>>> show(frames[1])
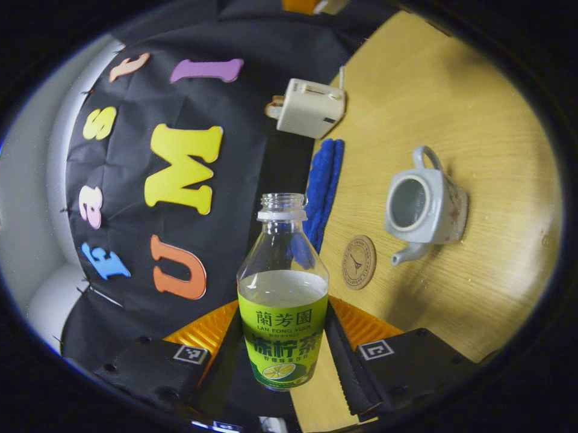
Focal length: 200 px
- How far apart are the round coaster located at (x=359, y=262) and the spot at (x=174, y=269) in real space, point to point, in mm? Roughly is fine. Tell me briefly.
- Close to 711mm.
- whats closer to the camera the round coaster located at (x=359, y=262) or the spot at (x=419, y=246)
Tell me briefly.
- Closer: the spot at (x=419, y=246)
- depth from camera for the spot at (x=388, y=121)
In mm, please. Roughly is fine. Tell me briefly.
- Somewhere near 228mm.
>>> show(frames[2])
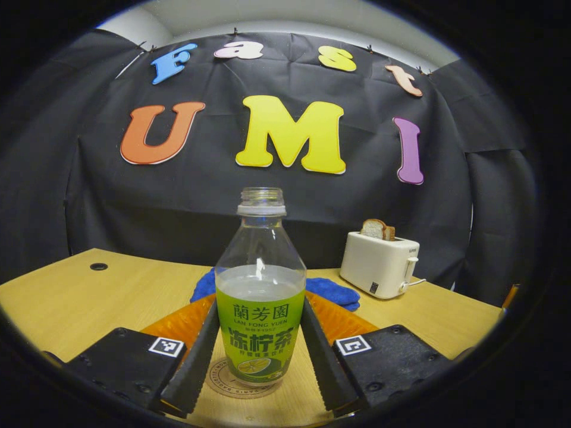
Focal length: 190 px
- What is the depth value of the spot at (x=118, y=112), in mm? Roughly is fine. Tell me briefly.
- It's about 402mm away.
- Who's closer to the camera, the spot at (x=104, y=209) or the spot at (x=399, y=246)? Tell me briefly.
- I'd say the spot at (x=399, y=246).
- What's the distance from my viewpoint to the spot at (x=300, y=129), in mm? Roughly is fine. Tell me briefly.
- Maybe 517mm.
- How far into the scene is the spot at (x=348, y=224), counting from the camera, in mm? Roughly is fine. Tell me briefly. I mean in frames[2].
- Roughly 548mm.
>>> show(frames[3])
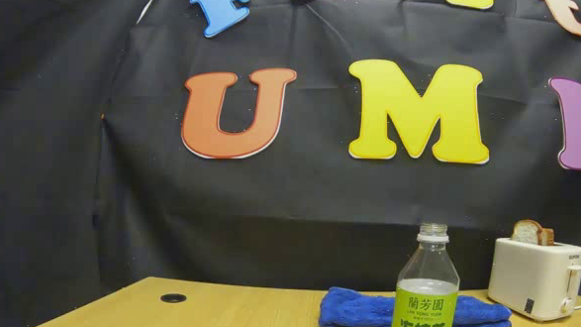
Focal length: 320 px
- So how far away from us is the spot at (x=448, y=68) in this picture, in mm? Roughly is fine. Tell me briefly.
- About 694mm from the camera.
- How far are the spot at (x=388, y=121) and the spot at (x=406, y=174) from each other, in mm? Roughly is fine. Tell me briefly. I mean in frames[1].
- Roughly 179mm.
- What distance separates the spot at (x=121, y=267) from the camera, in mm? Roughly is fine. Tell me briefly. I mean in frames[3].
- Close to 708mm.
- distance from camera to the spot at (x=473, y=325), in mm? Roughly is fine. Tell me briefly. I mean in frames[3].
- The spot at (x=473, y=325) sits about 357mm away.
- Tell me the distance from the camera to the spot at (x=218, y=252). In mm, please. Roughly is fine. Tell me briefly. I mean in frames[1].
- Roughly 641mm.
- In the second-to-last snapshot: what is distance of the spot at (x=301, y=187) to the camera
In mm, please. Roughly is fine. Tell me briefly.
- I'd estimate 518mm.
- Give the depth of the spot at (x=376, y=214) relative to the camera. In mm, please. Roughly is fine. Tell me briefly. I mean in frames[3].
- It's 628mm away.
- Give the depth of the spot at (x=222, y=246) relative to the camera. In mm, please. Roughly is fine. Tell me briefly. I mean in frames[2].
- About 480mm.
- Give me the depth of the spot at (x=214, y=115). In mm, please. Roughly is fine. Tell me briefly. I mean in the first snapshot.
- It's about 536mm away.
